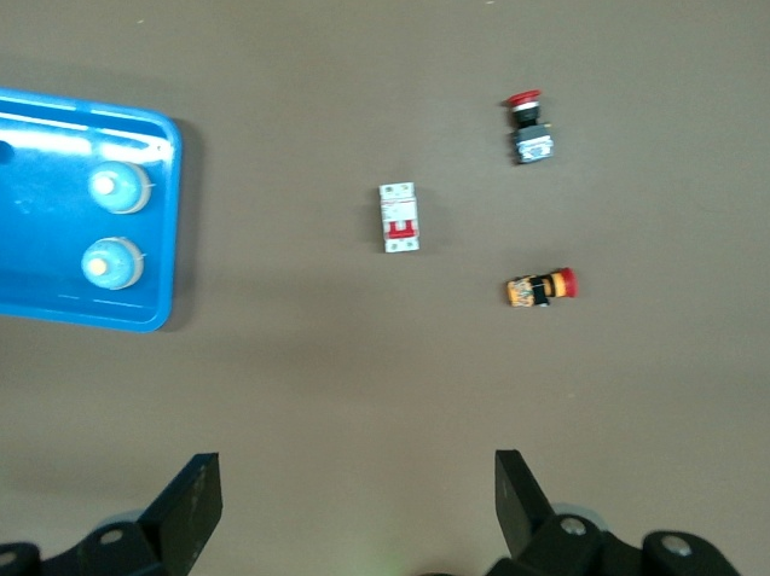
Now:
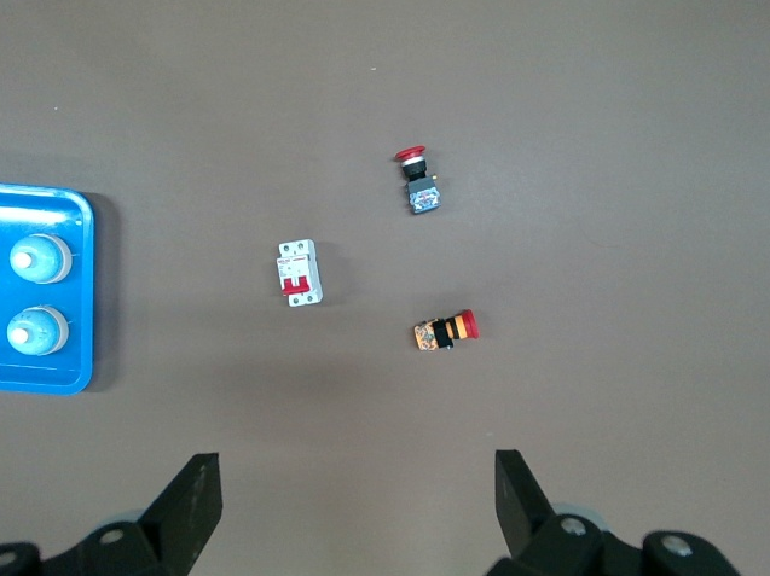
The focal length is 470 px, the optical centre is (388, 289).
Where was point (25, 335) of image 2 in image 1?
[103, 266]
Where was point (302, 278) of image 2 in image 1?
[408, 222]
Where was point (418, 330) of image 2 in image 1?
[514, 285]
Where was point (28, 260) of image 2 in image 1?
[110, 186]
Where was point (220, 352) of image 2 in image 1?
[302, 296]
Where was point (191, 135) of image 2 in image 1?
[287, 62]
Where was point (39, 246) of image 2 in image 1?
[120, 173]
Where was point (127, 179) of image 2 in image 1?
[214, 105]
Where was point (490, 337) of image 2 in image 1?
[586, 297]
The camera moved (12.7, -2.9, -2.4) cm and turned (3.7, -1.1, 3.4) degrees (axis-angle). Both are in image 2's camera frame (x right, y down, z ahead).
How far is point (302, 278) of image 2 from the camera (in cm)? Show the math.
In image 1: (408, 222)
Lens distortion: small
Without the rotation = (408, 222) rotated by (-3.7, 1.1, -3.4) degrees = (414, 251)
Disparity in x = 414 - 302 = 112 px
Pixels from centre = 414 - 388 = 26 px
Depth = (focal length * move right - pixels from centre * move ahead) / disparity = (470 * 12.7 - 26 * (-2.4)) / 112 = (5969 - (-62.4)) / 112 = 6031.4 / 112 = 53.9 cm
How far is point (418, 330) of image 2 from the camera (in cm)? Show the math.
In image 1: (514, 285)
Lens distortion: small
Without the rotation = (514, 285) rotated by (-3.7, 1.1, -3.4) degrees = (524, 308)
Disparity in x = 524 - 418 = 106 px
Pixels from centre = 524 - 388 = 136 px
Depth = (focal length * move right - pixels from centre * move ahead) / disparity = (470 * 12.7 - 136 * (-2.4)) / 106 = (5969 - (-326.4)) / 106 = 6295.4 / 106 = 59.4 cm
